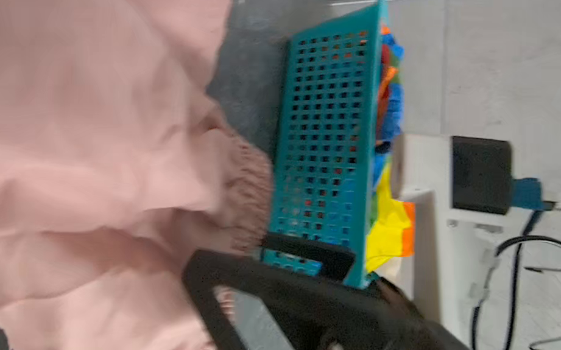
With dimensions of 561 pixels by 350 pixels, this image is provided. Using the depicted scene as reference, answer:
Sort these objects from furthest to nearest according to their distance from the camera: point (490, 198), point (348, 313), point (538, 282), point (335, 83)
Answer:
point (538, 282)
point (335, 83)
point (490, 198)
point (348, 313)

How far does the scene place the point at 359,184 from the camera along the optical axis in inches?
15.87

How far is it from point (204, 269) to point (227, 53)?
0.204 metres

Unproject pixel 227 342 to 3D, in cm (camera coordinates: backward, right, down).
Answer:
(-16.8, -2.2, 6.0)

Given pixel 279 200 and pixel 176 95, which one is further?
pixel 279 200

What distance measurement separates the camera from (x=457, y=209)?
7.91 inches

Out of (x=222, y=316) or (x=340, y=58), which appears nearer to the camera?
(x=222, y=316)

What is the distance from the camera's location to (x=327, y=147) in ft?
1.416

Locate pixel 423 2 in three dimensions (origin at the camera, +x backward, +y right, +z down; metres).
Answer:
(-0.705, 0.232, -0.272)

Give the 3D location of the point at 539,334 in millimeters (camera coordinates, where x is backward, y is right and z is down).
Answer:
(-673, 348, 200)

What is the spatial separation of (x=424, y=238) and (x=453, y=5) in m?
0.604

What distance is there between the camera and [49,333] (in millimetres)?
138

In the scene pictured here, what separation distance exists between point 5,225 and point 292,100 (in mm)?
362

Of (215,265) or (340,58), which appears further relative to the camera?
(340,58)

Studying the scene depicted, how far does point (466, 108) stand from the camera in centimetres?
69.3

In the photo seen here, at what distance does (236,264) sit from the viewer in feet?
0.555

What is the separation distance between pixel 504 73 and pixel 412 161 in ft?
1.858

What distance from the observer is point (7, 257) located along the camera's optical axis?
0.126 meters

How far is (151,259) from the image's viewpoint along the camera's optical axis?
181 mm

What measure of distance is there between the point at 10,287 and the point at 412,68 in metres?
0.690

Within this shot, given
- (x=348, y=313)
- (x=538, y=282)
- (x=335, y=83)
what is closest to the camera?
(x=348, y=313)

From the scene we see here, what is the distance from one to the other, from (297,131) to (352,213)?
99mm

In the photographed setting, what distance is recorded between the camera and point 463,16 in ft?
2.263
